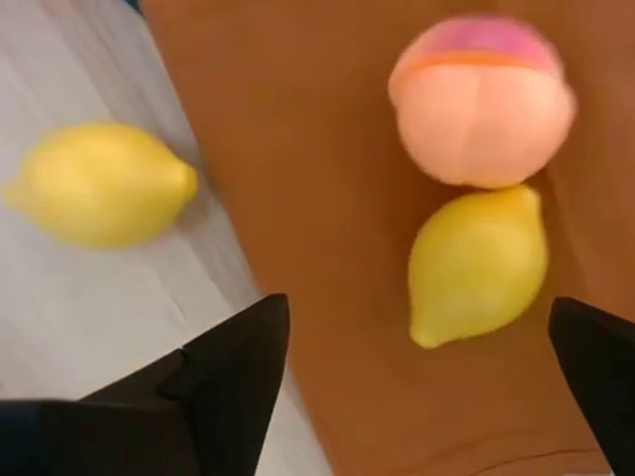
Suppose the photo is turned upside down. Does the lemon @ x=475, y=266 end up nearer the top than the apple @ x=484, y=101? yes
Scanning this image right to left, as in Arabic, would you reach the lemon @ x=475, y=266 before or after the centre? before
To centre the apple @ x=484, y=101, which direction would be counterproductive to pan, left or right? left
